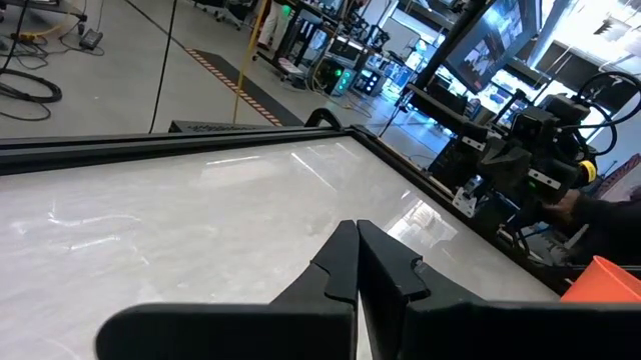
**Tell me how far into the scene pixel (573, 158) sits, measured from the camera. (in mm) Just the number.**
511

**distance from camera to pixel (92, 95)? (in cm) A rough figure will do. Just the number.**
190

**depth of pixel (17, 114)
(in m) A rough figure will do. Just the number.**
1.48

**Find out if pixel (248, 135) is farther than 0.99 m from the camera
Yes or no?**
no

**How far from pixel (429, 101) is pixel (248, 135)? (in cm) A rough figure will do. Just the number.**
104

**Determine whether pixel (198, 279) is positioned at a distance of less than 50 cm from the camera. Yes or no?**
yes

